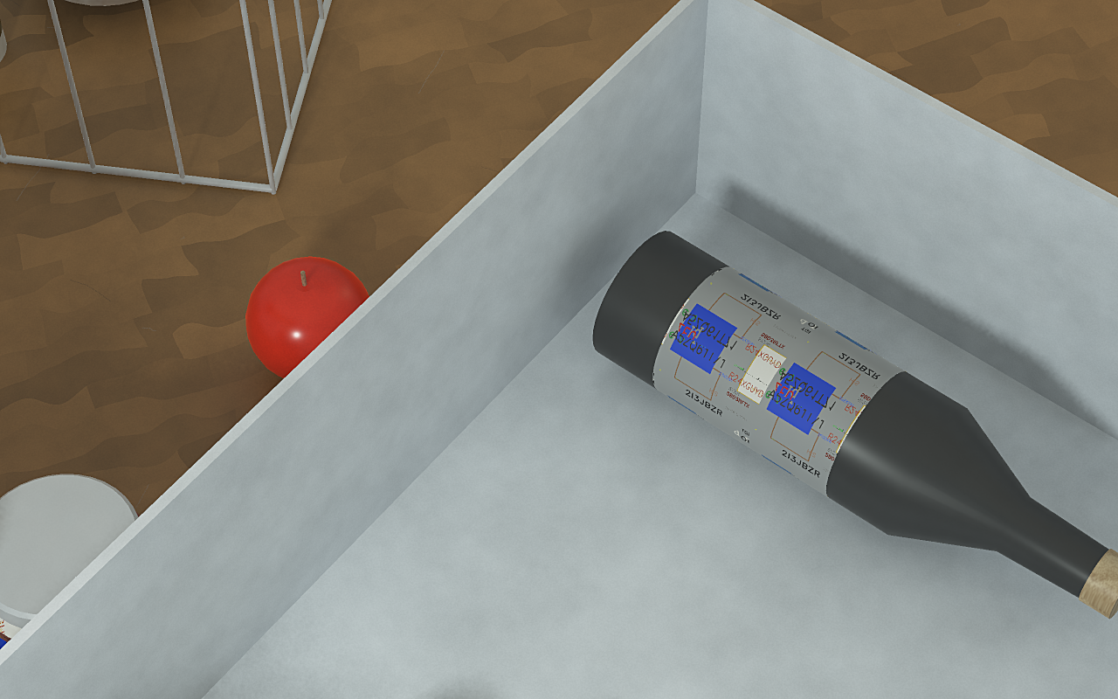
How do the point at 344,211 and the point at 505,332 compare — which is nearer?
the point at 505,332

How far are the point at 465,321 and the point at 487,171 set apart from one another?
20.2cm

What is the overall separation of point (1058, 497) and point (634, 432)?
8.86 inches

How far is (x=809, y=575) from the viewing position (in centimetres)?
118.3

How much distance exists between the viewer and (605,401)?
4.093 ft

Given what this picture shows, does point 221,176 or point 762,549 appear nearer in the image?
point 762,549

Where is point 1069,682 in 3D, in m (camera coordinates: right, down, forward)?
(0.253, 0.165, 1.146)

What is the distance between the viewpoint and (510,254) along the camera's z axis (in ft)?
3.839

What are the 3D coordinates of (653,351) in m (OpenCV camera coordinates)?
(0.049, 0.001, 1.201)

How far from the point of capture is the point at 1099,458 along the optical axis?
122.4 centimetres

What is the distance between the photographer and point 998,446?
4.033ft

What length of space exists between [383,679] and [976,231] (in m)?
0.380

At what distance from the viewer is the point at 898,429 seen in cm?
114.6

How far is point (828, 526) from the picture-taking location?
3.938 feet

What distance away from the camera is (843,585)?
1179 millimetres

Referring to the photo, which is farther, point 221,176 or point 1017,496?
point 221,176

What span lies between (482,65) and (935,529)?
42.8 centimetres

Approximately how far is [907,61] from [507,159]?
253mm

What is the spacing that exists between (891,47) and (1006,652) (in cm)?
41.7

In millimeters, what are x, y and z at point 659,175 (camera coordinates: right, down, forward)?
(56, -96, 1276)

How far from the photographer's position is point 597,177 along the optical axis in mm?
1209
